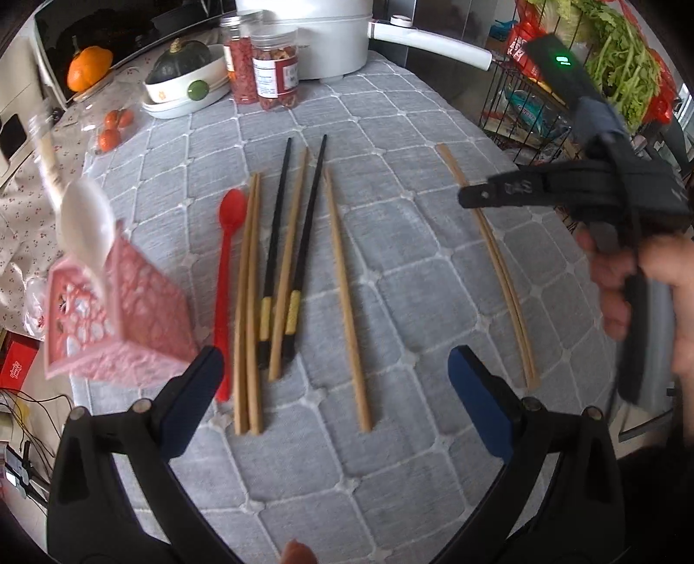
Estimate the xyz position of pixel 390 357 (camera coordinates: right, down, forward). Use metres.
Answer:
(0.039, 0.060, 0.181)

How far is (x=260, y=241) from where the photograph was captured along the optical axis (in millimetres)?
221

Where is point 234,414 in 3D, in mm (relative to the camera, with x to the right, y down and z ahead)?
(-71, 99, 159)

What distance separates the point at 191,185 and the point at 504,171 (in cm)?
37.5

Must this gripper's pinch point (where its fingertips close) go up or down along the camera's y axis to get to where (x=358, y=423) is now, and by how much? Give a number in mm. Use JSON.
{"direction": "down", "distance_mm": 67}

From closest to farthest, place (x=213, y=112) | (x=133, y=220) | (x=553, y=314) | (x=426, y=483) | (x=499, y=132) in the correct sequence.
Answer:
(x=426, y=483)
(x=553, y=314)
(x=133, y=220)
(x=213, y=112)
(x=499, y=132)

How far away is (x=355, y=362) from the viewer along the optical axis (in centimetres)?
17.5

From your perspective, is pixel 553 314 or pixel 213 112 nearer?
pixel 553 314

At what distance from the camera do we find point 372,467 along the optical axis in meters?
0.145

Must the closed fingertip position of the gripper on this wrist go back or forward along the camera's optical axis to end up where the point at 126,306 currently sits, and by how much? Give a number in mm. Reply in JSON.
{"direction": "back", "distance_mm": 30}

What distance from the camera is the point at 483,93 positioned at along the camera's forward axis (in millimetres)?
1030

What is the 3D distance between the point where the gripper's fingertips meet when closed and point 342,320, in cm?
6.3

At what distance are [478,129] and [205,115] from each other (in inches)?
15.68

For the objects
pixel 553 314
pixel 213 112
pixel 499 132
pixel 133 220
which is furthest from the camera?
pixel 499 132

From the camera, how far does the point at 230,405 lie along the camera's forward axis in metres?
0.163

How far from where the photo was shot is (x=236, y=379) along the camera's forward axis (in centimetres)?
16.7

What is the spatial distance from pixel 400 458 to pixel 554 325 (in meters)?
0.181

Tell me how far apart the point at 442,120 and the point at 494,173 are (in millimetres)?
110

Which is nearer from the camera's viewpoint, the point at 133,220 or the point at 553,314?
the point at 553,314

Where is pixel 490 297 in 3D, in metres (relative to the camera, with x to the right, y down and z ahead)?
(0.133, 0.021, 0.201)

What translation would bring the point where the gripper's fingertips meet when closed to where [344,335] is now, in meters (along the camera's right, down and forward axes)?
(0.007, 0.010, 0.058)

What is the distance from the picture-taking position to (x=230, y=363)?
0.582 feet

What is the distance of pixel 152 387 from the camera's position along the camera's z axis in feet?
0.537

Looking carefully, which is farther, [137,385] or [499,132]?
[499,132]

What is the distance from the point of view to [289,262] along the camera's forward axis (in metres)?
0.208

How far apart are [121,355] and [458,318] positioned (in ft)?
0.746

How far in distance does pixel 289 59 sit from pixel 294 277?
10.41 inches
